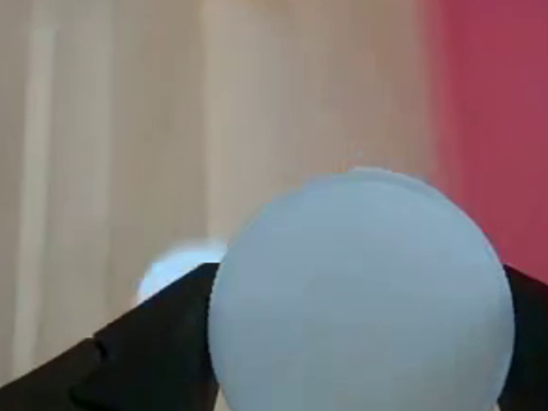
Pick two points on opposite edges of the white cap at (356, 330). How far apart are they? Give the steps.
Real size ≈ 4.5 cm
Opposite edges: (225, 396), (498, 260)
Apparent size = sqrt((498 - 225)^2 + (396 - 260)^2) = 305 px
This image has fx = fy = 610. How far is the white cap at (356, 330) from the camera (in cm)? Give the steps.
Distance = focal length * real size / apparent size = 610 * 4.5 / 305 = 9.0 cm
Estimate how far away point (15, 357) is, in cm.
28.5
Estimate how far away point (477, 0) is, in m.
0.314
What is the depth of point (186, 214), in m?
0.296
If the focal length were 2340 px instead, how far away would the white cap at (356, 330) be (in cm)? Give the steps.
Distance = focal length * real size / apparent size = 2340 * 4.5 / 305 = 34.5 cm
